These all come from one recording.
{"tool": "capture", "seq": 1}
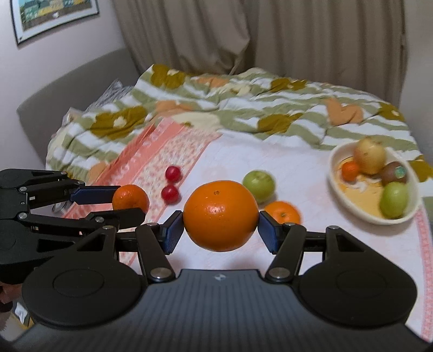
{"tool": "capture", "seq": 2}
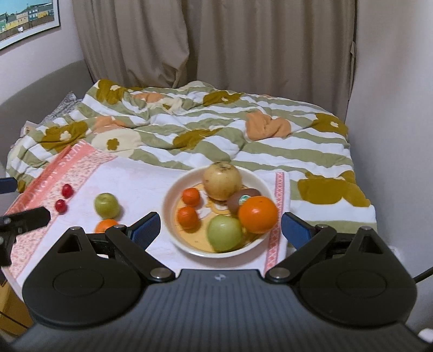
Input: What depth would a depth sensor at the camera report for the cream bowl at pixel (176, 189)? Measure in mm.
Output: 373
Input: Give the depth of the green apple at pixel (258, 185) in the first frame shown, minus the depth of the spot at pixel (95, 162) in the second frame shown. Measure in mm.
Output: -206
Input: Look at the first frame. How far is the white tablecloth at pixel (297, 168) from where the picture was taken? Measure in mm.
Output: 354
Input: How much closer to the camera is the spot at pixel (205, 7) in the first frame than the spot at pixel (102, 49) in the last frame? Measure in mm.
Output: 246
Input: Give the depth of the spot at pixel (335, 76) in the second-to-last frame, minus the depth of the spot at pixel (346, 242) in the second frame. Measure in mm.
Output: 1052
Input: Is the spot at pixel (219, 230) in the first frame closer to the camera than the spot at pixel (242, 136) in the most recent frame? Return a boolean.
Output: True
